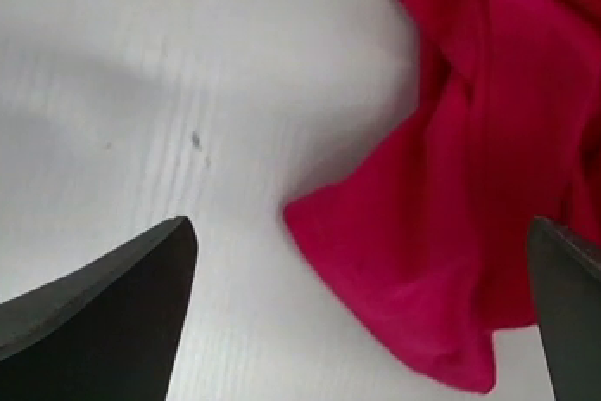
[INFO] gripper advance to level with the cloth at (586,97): 4.8 inches
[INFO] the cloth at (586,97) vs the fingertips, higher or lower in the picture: Higher
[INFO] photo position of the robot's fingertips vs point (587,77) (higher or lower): Lower
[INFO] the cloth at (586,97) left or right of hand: Right
